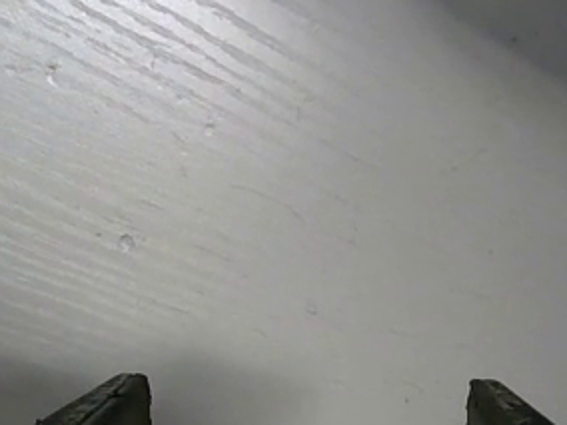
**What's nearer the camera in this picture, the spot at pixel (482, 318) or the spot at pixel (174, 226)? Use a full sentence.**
When the spot at pixel (482, 318) and the spot at pixel (174, 226) are compared by distance to the camera, the closer is the spot at pixel (174, 226).

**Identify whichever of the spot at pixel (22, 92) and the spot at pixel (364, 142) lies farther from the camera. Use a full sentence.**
Between the spot at pixel (364, 142) and the spot at pixel (22, 92), the one that lies farther from the camera is the spot at pixel (364, 142).

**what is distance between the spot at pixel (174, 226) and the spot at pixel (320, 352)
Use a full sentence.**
The spot at pixel (174, 226) and the spot at pixel (320, 352) sit about 2.2 in from each other.

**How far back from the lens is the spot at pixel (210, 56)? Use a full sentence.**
The spot at pixel (210, 56) is at a depth of 7.8 in.

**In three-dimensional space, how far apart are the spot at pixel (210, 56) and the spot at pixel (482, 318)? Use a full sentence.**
The real-world distance between the spot at pixel (210, 56) and the spot at pixel (482, 318) is approximately 4.5 in.

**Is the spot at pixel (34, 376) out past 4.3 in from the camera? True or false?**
True

